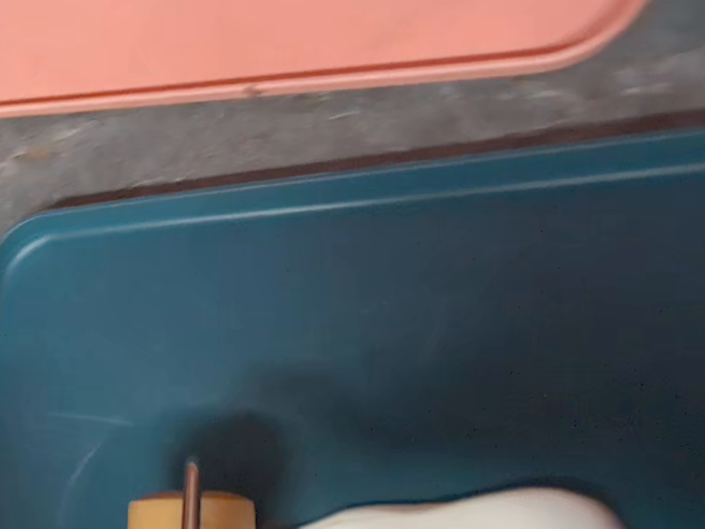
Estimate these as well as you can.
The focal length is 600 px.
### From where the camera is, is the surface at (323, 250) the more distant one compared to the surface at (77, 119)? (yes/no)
no

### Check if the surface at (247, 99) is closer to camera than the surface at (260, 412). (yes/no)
no

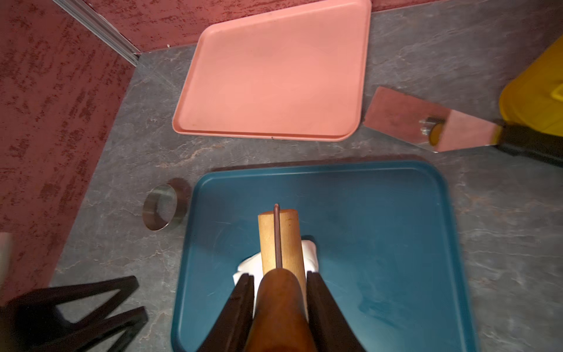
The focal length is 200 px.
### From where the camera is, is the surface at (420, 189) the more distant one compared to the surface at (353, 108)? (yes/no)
no

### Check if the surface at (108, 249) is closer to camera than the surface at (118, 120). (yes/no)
yes

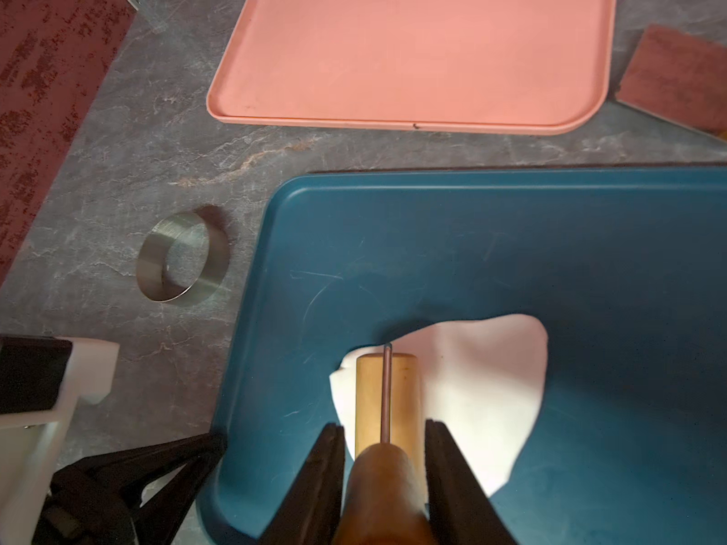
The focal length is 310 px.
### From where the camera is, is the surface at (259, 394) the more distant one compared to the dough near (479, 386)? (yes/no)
yes

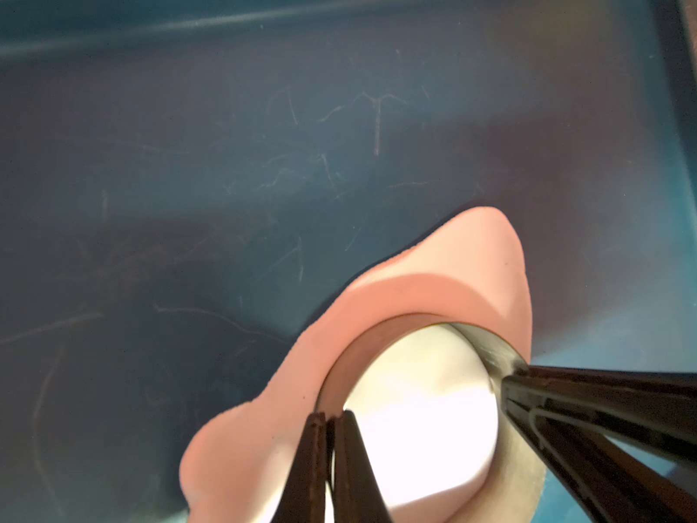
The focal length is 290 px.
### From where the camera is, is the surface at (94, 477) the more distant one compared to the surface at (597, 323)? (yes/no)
no

